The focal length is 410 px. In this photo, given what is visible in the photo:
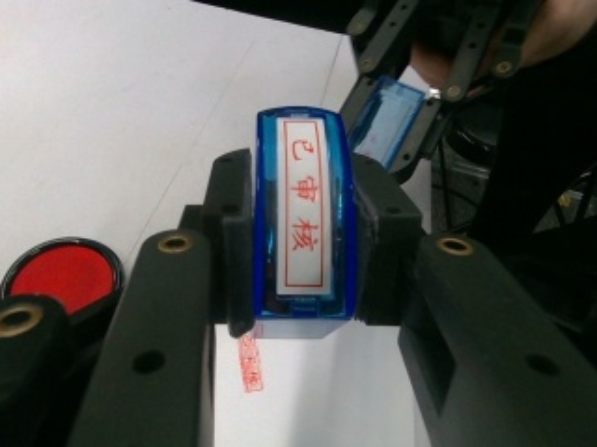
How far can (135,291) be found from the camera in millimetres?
65

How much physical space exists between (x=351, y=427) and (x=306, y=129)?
0.579 ft

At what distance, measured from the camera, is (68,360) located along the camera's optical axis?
2.40 inches

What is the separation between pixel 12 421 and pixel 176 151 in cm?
29.3

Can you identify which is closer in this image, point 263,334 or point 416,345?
point 416,345

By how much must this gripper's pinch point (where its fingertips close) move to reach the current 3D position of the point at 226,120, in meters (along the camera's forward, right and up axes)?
(0.248, -0.060, 0.087)

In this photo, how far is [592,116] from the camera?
1.123 feet

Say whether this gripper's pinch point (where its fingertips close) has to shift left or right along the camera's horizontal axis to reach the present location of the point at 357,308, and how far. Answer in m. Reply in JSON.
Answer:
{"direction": "right", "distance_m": 0.018}

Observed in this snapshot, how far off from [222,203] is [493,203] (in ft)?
1.402

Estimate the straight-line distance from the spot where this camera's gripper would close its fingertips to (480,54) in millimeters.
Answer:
135

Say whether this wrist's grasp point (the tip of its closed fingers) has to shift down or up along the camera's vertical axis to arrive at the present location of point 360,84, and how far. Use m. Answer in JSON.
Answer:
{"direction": "up", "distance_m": 0.060}

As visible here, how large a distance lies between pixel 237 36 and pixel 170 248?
42.7 centimetres

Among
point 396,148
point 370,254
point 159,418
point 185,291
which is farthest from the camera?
point 396,148

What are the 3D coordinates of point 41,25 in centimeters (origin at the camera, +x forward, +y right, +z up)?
(40.2, -27.0, 20.9)

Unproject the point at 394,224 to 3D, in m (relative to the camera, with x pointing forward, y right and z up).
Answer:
(0.086, 0.020, 0.000)

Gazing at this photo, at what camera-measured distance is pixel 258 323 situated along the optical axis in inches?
3.74

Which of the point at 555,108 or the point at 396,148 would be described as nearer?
the point at 396,148

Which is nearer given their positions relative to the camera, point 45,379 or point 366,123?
point 45,379

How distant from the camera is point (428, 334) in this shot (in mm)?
79

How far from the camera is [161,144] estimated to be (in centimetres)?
32.4

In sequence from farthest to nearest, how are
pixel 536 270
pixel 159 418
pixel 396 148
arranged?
pixel 536 270 > pixel 396 148 > pixel 159 418

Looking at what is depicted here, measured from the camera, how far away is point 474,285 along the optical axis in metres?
0.071

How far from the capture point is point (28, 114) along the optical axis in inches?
12.54

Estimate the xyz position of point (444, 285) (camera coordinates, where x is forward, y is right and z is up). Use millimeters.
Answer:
(71, 25, -11)

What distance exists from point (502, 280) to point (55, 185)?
0.299 metres

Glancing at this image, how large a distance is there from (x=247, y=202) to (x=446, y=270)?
0.045 m

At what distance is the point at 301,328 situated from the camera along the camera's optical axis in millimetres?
101
